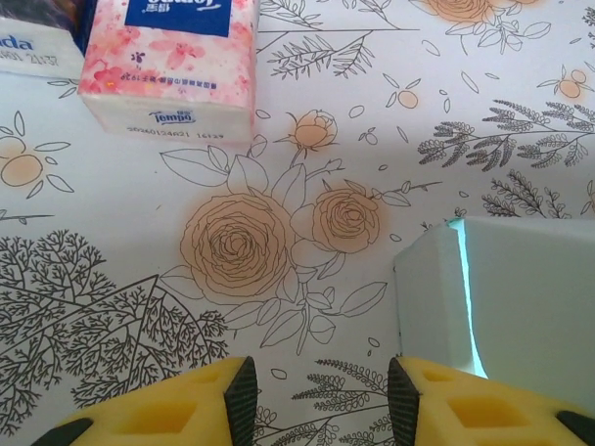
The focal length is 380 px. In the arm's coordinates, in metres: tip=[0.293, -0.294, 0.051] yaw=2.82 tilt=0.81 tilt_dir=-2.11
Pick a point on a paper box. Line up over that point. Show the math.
Paper box: at (44, 33)
Going straight down, the gripper lands at: (300, 372)
Error right in the image ≈ -0.087 m
Error up in the image ≈ 0.103 m
Image right, in the arm's axes = (cos(yaw), sin(yaw)) = (cos(2.82), sin(2.82)) = (-0.949, 0.316)
Image up, in the arm's axes = (-sin(yaw), cos(yaw)) = (-0.316, -0.949)
Move = error right * image right + error up * image up = -0.087 * (-0.949, 0.316) + 0.103 * (-0.316, -0.949) = (0.050, -0.125) m
New position = tip + move = (0.293, -0.294) + (0.050, -0.125) = (0.343, -0.419) m
Distance to move = sqrt(0.050^2 + (-0.125)^2) = 0.135 m
Lined up before the move (within 0.02 m)? 0.135 >= 0.02, so no
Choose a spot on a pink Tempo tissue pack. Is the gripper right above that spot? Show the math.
Pink Tempo tissue pack: at (168, 72)
Going straight down, the gripper lands at: (300, 372)
Error right in the image ≈ -0.046 m
Error up in the image ≈ 0.089 m
Image right, in the arm's axes = (cos(yaw), sin(yaw)) = (cos(2.82), sin(2.82)) = (-0.949, 0.316)
Image up, in the arm's axes = (-sin(yaw), cos(yaw)) = (-0.316, -0.949)
Move = error right * image right + error up * image up = -0.046 * (-0.949, 0.316) + 0.089 * (-0.316, -0.949) = (0.016, -0.099) m
New position = tip + move = (0.293, -0.294) + (0.016, -0.099) = (0.309, -0.393) m
Distance to move = sqrt(0.016^2 + (-0.099)^2) = 0.100 m
Lined up (within 0.02 m)? 0.100 >= 0.02, so no
